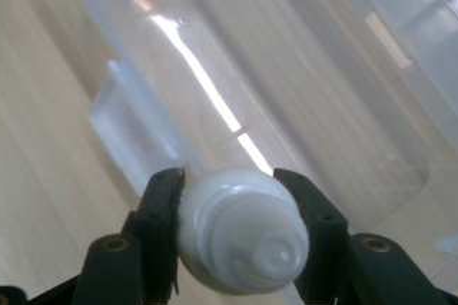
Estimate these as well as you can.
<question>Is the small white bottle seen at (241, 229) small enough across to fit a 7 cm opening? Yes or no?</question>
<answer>Yes.</answer>
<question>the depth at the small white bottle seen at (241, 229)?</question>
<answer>I'd say 7.2 cm.</answer>
